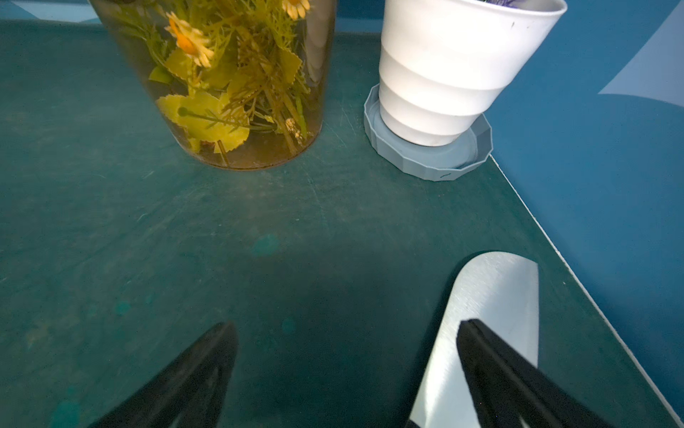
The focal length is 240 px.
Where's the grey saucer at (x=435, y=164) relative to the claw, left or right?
right
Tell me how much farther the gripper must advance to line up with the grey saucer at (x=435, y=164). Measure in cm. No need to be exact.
18
